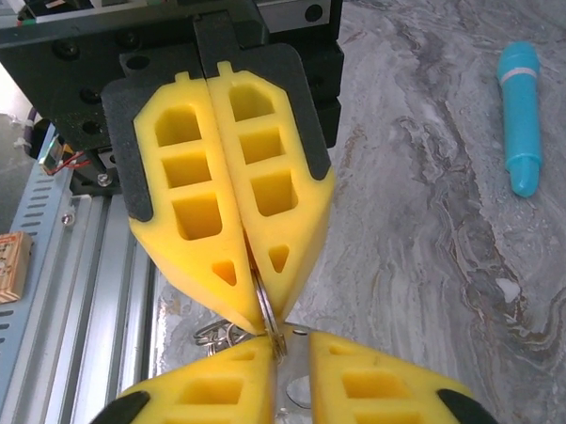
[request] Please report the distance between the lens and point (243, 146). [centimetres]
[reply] I'd estimate 9.5 centimetres.
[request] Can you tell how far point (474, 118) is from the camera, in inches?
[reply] Its depth is about 16.9 inches.
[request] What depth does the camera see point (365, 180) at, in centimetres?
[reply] I'd estimate 37.5 centimetres.
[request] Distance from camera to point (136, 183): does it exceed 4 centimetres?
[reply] yes
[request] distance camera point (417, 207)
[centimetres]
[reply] I'd estimate 35.4 centimetres.
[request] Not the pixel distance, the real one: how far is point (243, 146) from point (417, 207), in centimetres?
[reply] Straight line: 29.5 centimetres.
